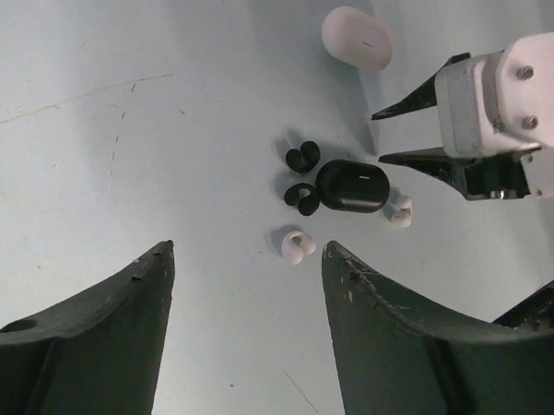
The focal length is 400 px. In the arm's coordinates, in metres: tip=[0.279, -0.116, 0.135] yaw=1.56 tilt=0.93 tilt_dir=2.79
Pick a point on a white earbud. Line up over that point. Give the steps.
White earbud: at (298, 245)
Where the gripper would land: (169, 225)
Offset right in the image: about 0.099 m
Offset up in the image: about -0.019 m
Image right, in the arm's axes = (cos(yaw), sin(yaw)) = (cos(1.56), sin(1.56)) = (0.011, 1.000)
Image up, in the arm's axes = (-sin(yaw), cos(yaw)) = (-1.000, 0.011)
Move = offset right * image right + offset up * image up = 0.099 * (0.011, 1.000) + (-0.019) * (-1.000, 0.011) = (0.020, 0.099) m
New position = tip + move = (0.279, -0.116) + (0.020, 0.099) = (0.299, -0.017) m
Distance to move = sqrt(0.020^2 + 0.099^2) = 0.101 m
Lined up to begin with (within 0.02 m)? 0.101 >= 0.02, so no
